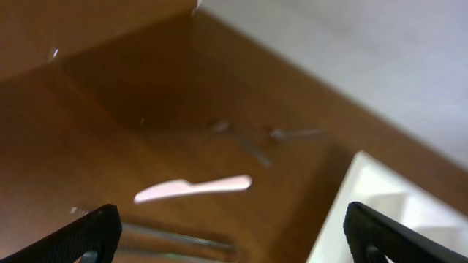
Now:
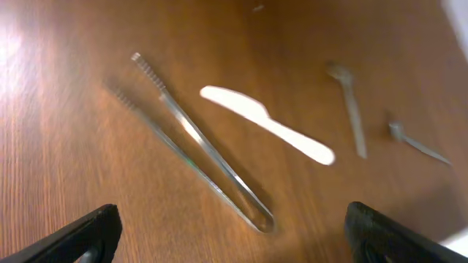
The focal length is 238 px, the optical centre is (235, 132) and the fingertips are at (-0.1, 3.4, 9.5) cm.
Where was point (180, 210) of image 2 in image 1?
out of view
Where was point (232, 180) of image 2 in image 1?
[194, 244]
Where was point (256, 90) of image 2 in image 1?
[172, 174]
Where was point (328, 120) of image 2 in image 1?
[232, 158]
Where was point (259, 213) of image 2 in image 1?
[226, 252]
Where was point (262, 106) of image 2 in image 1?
[182, 180]
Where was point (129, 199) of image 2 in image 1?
out of view
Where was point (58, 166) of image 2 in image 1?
out of view
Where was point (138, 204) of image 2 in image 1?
out of view
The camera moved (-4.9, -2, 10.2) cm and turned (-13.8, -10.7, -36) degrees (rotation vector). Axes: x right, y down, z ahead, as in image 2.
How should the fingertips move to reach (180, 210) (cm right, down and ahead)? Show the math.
In image 1: out of view, so can't triangulate
Depth ≈ 23.3 cm
Right of the camera = (x − centre x) × depth / focal length = (180 − 235) × 23.3 / 238 = -5.4 cm
Down from the camera = (y − centre y) × depth / focal length = (210 − 132) × 23.3 / 238 = 7.6 cm
From the fingertips = (right, down, depth) − fingertips = (-5.4, 7.6, 23.3) − (-0.1, 3.4, 9.5) = (-5.3, 4.2, 13.8) cm
Would closing now pinch that exact spot? no
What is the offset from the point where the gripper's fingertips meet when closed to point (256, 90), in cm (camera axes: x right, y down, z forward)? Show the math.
In image 1: (172, 174)
Lens distortion: small
With the camera's turn undone = (172, 174) rotated by (13.8, 10.7, 36) degrees = (220, 89)
Disparity in x = 220 − 256 = -36 px
Pixels from centre = 220 − 235 = -15 px
Depth = (focal length × move right − pixels from centre × move ahead) / disparity = (238 × (-4.9) − (-15) × 10.2) / (-36) = (-1166.2 − (-153)) / (-36) = -1013.2 / (-36) = 28.1 cm
Right of the camera = (x − centre x) × depth / focal length = (256 − 235) × 28.1 / 238 = 2.5 cm
Down from the camera = (y − centre y) × depth / focal length = (90 − 132) × 28.1 / 238 = -5.0 cm
From the fingertips = (right, down, depth) − fingertips = (2.5, -5.0, 28.1) − (-0.1, 3.4, 9.5) = (2.6, -8.4, 18.6) cm
Would closing now pinch that exact spot? no
